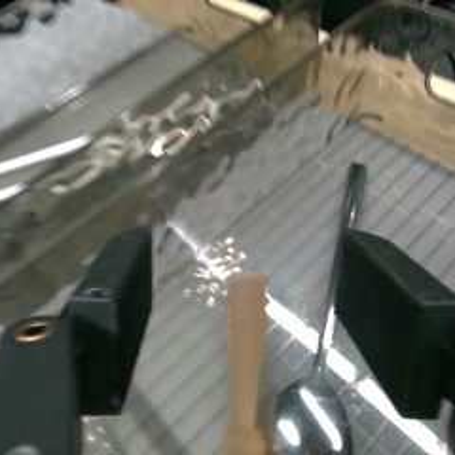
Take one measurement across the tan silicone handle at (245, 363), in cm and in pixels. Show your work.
Physical size: about 1.5 cm
Endpoints: (229, 363), (261, 364)
Size in the image = sqrt((261 - 229)^2 + (364 - 363)^2) = 32 px
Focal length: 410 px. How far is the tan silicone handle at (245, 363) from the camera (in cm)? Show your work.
Distance from the camera = focal length * physical size / size in the image = 410 * 1.5 / 32 = 19.2 cm
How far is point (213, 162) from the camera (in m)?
0.19
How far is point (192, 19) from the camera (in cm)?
34.9
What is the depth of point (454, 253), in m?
0.21
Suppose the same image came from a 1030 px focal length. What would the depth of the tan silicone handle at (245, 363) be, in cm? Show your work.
Distance from the camera = focal length * physical size / size in the image = 1030 * 1.5 / 32 = 48.3 cm
